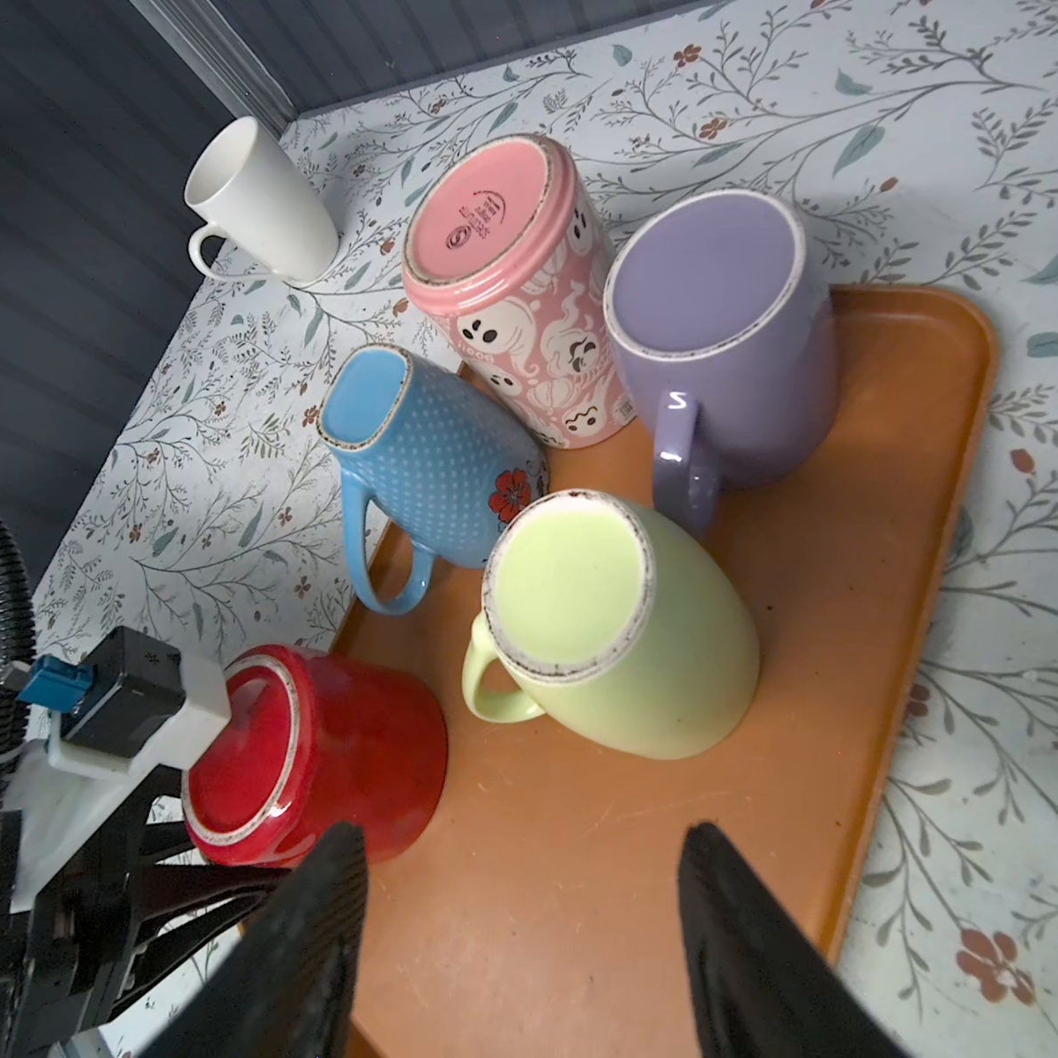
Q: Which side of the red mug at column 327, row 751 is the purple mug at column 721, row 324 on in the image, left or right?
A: Right.
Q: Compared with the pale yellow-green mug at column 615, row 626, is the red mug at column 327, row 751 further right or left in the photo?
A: Left.
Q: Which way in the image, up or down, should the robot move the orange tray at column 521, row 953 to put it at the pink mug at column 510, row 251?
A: Up.
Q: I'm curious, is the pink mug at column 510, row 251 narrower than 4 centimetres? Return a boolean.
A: False
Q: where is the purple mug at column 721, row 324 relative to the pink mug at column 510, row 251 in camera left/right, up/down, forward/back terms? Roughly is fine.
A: Right 7 centimetres, down 3 centimetres, back 2 centimetres.
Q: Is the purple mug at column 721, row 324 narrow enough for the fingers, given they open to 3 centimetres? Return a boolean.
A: False
